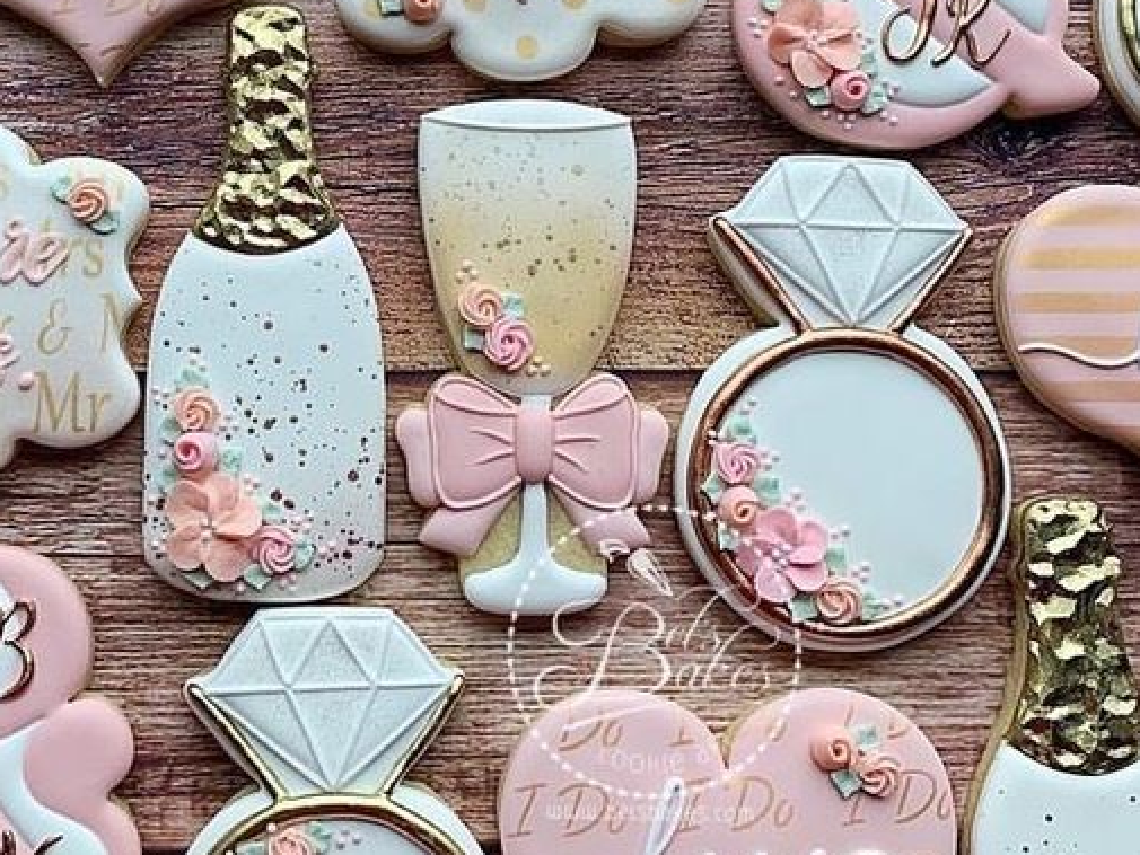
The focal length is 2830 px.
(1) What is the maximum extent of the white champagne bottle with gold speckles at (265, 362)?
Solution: 11.4 cm
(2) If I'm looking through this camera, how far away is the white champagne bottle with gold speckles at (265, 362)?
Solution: 54.4 cm
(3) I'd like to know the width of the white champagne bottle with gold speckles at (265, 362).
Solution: 4.4 cm
